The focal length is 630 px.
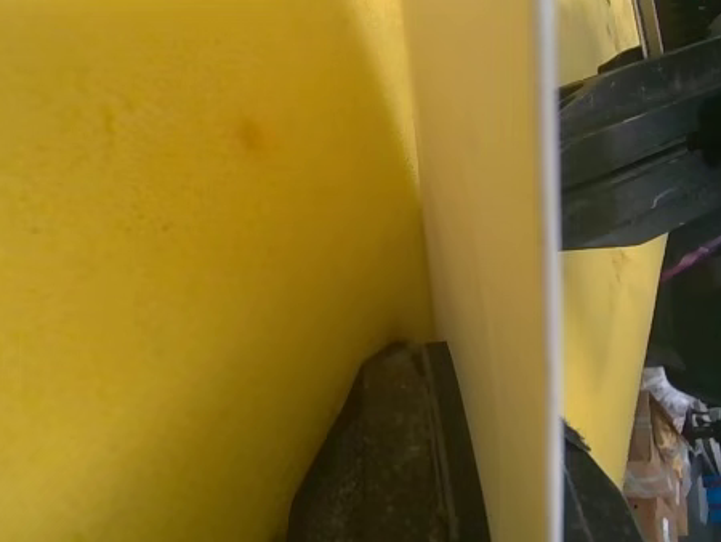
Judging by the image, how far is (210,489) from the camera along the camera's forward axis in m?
0.069

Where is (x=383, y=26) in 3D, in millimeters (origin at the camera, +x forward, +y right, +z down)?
(110, 4, -42)

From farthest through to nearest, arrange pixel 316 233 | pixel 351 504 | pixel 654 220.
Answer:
pixel 654 220 → pixel 316 233 → pixel 351 504

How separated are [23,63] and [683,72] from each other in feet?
0.346

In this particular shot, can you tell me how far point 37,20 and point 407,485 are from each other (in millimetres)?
60

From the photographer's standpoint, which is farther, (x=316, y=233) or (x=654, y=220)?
(x=654, y=220)

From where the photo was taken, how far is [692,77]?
11.4 cm

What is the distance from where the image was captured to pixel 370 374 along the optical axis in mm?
81

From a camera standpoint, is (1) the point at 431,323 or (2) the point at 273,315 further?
(1) the point at 431,323

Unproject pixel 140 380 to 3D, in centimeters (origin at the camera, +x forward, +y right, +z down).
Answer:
(6.7, -2.3, 1.2)

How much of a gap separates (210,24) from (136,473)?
56 millimetres

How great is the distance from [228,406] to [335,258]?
0.090 ft

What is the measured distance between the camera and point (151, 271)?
2.76 inches

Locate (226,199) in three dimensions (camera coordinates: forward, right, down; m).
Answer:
(0.079, -0.017, -0.009)

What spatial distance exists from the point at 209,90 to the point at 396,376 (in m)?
0.043

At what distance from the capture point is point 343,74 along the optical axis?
100 mm

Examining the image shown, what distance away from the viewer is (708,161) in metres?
0.120

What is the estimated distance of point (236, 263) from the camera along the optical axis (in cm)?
7.8

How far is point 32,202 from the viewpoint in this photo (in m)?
0.062

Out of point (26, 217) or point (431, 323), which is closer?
point (26, 217)

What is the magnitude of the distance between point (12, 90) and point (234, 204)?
27 millimetres

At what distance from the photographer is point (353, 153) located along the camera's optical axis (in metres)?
0.098

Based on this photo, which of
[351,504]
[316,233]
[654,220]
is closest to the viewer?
[351,504]
